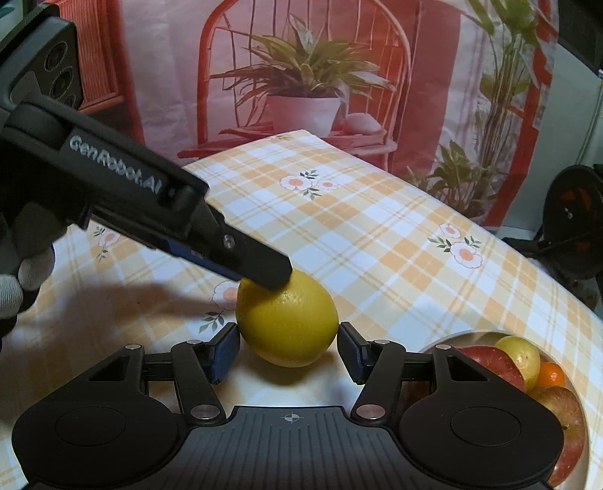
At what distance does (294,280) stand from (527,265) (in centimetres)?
29.9

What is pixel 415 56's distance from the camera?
0.405m

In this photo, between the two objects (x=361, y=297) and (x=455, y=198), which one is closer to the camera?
(x=361, y=297)

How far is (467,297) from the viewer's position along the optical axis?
21.1 cm

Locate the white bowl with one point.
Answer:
(583,463)

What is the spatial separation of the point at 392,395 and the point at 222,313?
15.9 centimetres

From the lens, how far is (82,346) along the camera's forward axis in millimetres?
174

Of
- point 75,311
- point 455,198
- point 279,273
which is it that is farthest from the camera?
point 455,198

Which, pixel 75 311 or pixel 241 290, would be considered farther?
pixel 75 311

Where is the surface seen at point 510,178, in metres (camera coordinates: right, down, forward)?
(0.663, -0.254, 0.614)

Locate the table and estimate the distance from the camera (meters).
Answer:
(377, 225), 0.278 meters

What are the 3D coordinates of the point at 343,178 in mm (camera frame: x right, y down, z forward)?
(71, -109, 346)

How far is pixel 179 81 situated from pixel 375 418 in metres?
0.550

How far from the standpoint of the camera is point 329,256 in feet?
0.809

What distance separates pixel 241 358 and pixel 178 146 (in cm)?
47.9

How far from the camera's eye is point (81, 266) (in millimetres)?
234

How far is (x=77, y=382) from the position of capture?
2.23 inches

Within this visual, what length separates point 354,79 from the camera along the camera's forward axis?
44.0 centimetres

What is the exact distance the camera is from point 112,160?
0.222 ft
